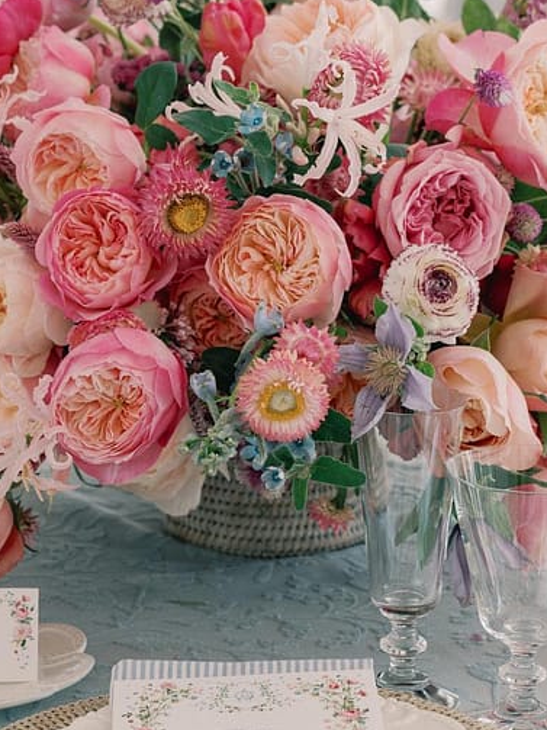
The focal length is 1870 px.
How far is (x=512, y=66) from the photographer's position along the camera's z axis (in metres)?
0.99

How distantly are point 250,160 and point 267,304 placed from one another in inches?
3.4

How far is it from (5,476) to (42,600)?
15 cm

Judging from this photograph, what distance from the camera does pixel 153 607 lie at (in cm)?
112

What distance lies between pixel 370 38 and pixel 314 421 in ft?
0.73

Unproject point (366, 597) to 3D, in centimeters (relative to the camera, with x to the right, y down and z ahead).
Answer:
(6, 14, 113)

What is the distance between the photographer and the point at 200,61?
1.08m

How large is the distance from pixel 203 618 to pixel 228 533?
0.09 m

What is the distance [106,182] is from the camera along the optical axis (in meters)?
0.99

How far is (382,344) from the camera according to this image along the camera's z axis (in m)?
0.94

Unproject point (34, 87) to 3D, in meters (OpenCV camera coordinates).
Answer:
(-0.14, -0.16, 1.06)

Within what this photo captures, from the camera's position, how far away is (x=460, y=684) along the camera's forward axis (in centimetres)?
103

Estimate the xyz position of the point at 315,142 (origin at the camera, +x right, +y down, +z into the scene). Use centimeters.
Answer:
(2, -12, 100)

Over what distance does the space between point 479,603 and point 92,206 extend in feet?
0.93

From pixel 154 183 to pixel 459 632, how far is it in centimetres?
32

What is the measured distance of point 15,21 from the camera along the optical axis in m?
1.11

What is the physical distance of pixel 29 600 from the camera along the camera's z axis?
101 cm

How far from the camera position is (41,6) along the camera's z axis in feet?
3.68
